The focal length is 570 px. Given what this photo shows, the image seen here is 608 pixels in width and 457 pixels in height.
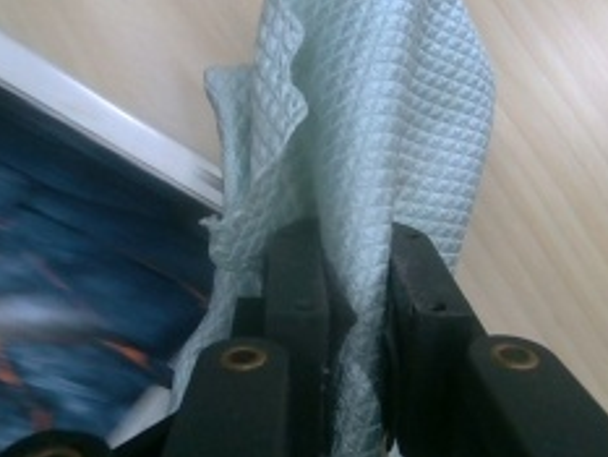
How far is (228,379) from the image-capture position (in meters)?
0.064

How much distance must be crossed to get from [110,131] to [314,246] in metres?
0.078

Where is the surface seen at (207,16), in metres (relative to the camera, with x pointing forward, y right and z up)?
(0.167, -0.029, 0.063)

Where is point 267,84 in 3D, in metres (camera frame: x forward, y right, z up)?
(0.094, -0.006, 0.024)

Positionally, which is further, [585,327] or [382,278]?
[585,327]

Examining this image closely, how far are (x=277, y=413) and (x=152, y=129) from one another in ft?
0.358

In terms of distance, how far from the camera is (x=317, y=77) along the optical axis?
9.3 cm

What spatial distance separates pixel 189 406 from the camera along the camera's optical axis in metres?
0.060

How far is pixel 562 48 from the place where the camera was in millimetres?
202

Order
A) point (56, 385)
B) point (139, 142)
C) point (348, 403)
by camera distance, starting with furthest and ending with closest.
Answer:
point (139, 142) > point (56, 385) > point (348, 403)

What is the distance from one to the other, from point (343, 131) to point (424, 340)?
0.035 meters

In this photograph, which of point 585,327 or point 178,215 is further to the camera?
point 585,327

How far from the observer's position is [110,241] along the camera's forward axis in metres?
0.134

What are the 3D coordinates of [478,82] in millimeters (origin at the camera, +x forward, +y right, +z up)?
(115, 35, 29)

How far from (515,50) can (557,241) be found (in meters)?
0.067

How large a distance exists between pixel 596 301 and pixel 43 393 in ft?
0.521

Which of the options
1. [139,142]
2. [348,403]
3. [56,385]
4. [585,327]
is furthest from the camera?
[585,327]

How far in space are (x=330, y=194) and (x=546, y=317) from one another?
11.0cm

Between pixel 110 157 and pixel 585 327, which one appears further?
pixel 585 327

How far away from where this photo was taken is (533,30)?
0.656ft

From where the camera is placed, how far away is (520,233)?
17.7 cm

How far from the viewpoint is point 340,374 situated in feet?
0.275

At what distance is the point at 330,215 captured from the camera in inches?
3.60
